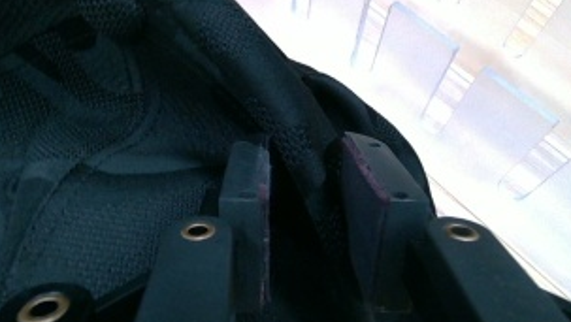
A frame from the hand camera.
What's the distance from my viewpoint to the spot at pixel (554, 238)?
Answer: It's about 18.0 cm away.
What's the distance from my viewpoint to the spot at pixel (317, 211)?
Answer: It's about 9.0 cm away.
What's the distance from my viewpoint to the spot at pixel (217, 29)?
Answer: It's about 8.3 cm away.
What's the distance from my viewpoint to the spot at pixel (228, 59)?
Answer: It's about 8.4 cm away.
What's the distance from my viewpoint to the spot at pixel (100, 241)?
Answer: It's about 9.3 cm away.
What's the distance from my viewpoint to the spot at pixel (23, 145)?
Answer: It's about 10.3 cm away.
